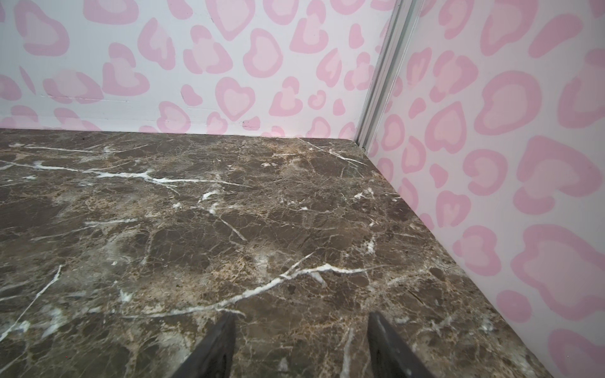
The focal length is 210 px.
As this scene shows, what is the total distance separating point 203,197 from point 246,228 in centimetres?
7.5

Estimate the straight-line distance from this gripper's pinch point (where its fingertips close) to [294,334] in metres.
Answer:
0.102

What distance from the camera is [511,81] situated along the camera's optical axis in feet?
0.841

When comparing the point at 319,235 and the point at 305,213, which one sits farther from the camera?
the point at 305,213

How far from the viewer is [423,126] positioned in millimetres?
377

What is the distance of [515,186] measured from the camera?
0.255m

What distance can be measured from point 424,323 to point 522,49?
30.9cm

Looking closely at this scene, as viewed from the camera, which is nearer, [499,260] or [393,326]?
[393,326]

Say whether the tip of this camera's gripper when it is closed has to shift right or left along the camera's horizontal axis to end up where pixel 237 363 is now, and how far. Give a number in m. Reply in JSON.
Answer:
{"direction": "left", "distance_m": 0.046}

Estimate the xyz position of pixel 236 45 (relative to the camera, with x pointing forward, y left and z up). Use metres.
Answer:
(0.364, 0.110, 0.232)

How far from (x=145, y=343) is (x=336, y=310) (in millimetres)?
152

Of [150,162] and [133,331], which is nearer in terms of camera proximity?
[133,331]

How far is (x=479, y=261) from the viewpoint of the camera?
0.960 feet

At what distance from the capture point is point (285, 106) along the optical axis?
44.2 centimetres

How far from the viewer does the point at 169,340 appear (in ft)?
0.521

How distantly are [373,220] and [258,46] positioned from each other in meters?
0.336

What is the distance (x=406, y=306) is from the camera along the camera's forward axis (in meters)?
0.207

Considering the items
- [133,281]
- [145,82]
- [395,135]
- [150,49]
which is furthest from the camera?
[395,135]

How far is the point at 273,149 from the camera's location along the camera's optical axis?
0.396 meters

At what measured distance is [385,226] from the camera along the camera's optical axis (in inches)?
11.34

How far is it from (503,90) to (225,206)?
37.5 centimetres

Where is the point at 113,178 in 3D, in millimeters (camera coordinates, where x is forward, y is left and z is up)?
(277, 245, 14)

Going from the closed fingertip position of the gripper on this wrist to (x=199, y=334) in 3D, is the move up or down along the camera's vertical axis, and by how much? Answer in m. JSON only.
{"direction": "down", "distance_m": 0.055}

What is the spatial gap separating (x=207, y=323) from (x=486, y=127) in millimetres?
387

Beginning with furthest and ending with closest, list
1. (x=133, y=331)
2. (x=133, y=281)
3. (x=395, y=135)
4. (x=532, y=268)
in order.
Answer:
(x=395, y=135), (x=532, y=268), (x=133, y=281), (x=133, y=331)

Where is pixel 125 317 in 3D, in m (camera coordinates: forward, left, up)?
(0.165, 0.137, -0.094)

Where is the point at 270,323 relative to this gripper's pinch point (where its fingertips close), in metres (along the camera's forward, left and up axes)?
(0.083, 0.025, -0.055)
